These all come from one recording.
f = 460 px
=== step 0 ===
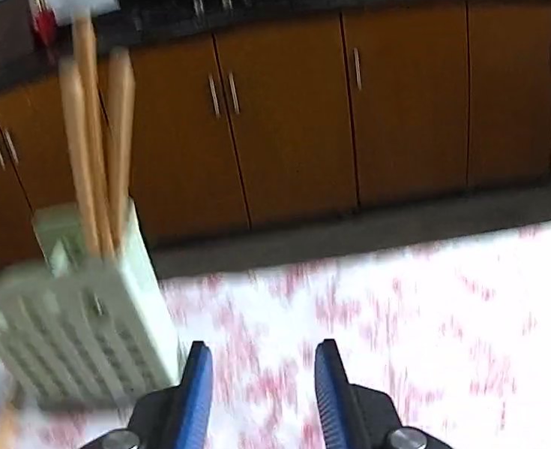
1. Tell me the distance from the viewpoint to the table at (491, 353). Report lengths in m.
Approx. 0.319 m.
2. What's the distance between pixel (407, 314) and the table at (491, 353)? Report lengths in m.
Approx. 0.079 m.
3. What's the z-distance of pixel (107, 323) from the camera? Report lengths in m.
Approx. 0.263 m.
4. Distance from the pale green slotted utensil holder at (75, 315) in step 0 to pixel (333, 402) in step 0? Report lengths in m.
Approx. 0.210 m.
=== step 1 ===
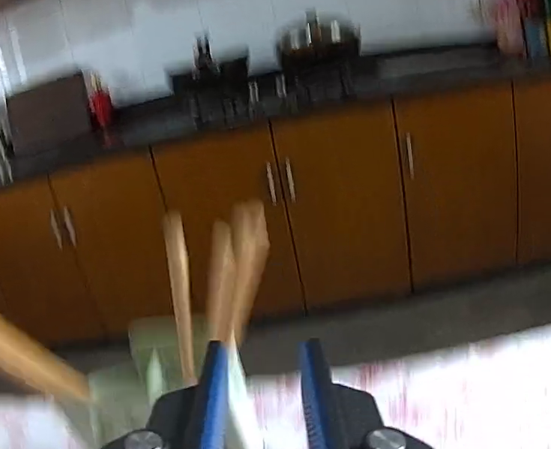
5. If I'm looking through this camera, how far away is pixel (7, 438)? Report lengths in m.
Approx. 0.412 m.
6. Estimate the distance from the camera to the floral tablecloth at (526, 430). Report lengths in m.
Approx. 0.323 m.
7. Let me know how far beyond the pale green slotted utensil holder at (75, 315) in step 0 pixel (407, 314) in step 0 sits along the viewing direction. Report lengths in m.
Approx. 0.112 m.
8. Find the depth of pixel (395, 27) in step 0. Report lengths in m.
Approx. 1.259 m.
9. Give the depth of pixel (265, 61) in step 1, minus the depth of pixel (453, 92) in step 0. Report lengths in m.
0.422 m.
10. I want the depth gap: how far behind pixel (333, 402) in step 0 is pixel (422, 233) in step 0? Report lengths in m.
Approx. 1.388 m.
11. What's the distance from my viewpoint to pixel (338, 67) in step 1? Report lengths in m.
Approx. 1.522 m.
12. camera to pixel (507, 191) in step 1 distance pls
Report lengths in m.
Approx. 1.405 m.
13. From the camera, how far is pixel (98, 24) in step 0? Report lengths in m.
Approx. 1.639 m.
